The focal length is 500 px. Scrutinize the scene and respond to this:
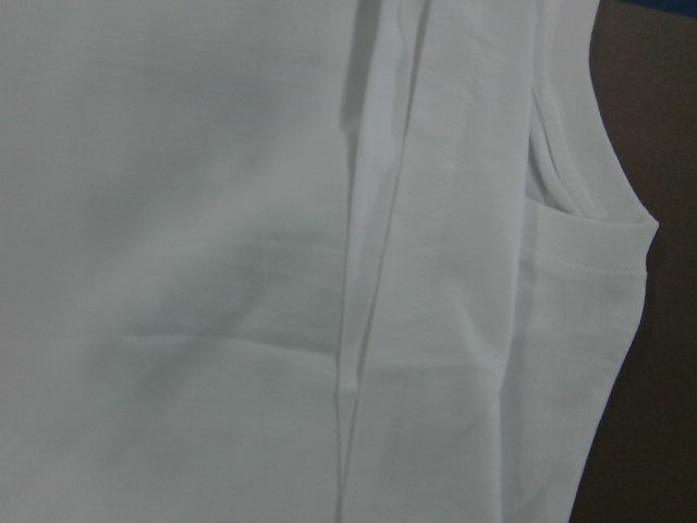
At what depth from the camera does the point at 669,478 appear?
0.204m

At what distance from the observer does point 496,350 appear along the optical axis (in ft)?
0.666

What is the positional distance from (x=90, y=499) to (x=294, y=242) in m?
0.121

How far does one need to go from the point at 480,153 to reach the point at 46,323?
0.186 m

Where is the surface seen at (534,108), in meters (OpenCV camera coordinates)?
(0.081, -0.067, 0.222)

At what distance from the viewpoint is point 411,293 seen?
20.4 cm

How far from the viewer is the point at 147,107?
20.9 cm

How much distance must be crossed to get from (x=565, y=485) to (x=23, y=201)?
0.241 m

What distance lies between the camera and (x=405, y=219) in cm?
20.7

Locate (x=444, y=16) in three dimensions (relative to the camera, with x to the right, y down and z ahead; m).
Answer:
(0.042, -0.108, 0.224)

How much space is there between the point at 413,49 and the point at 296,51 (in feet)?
0.166

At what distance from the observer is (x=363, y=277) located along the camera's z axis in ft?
0.668

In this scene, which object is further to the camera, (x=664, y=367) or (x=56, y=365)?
(x=664, y=367)

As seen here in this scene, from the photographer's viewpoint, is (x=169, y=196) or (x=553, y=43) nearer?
(x=169, y=196)

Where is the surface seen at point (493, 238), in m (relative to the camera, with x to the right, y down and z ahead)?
(0.060, -0.009, 0.210)

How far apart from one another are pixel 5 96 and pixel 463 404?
0.736 feet

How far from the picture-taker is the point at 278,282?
0.659ft

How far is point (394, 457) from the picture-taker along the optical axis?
19.5 centimetres

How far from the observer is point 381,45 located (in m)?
0.219

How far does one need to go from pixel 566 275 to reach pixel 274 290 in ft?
0.396
